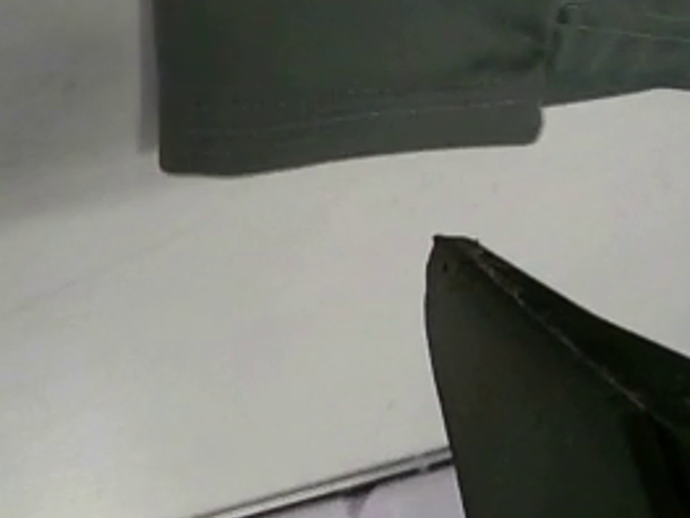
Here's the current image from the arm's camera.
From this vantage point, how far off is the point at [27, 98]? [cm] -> 24.9 centimeters
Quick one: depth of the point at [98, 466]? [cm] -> 35.8 centimeters
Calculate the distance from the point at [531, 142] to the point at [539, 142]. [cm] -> 0.4 centimeters
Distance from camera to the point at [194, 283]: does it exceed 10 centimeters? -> Yep
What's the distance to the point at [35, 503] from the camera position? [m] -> 0.359 meters
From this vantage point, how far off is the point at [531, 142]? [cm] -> 33.0 centimeters
